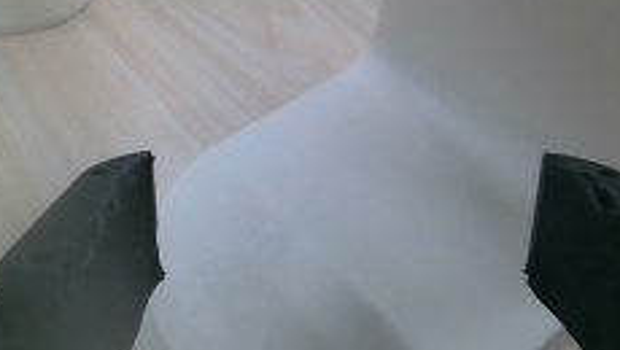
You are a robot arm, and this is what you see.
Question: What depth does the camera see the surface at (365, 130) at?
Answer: 182 mm

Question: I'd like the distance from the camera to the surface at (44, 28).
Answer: 224 mm

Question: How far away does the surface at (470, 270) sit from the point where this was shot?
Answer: 152 mm

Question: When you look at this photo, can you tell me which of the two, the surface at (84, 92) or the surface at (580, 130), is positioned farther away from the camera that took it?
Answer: the surface at (84, 92)

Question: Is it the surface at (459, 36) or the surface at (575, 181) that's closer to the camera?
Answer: the surface at (575, 181)

